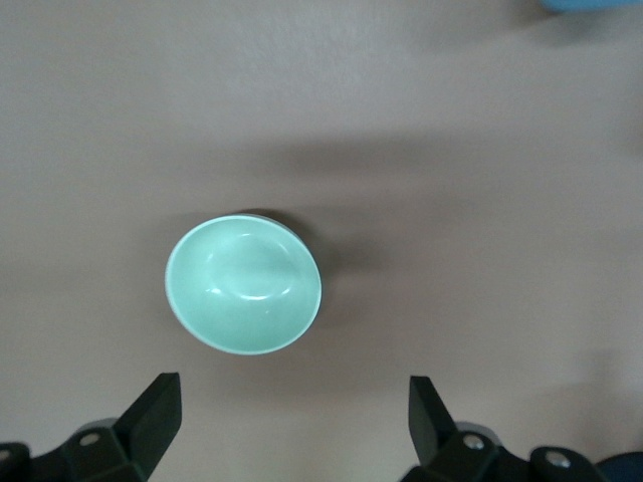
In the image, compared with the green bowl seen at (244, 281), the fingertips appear lower.
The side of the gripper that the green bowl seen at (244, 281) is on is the left.
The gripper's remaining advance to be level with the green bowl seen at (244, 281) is 22.4 centimeters.
